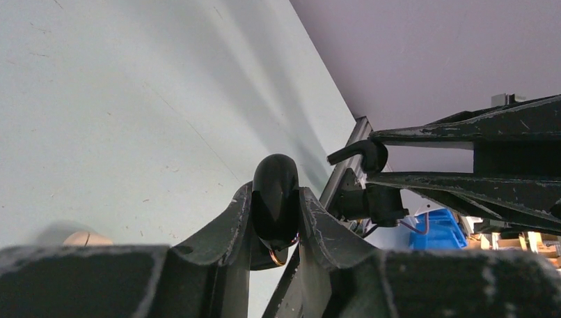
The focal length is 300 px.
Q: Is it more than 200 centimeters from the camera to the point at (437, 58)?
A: No
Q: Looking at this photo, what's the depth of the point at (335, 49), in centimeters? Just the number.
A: 76.6
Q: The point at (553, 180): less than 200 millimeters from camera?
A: Yes
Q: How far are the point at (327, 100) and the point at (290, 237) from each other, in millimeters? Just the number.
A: 623
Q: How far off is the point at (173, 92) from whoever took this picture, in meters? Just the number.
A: 0.410
